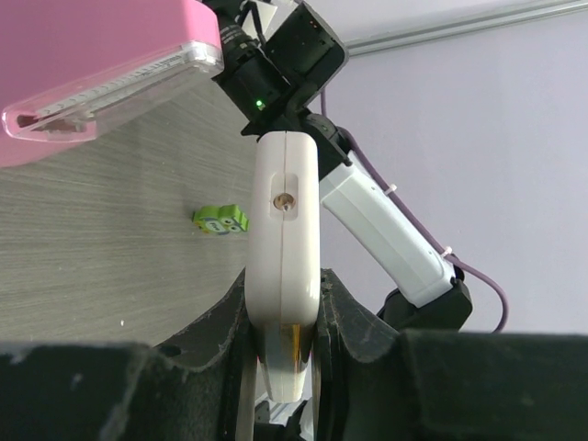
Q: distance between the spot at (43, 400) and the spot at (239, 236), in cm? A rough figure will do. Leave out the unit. 67
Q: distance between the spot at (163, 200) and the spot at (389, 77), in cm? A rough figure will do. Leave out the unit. 63
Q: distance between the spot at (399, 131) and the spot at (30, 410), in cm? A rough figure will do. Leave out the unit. 92
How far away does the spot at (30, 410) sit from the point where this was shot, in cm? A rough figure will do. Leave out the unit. 3
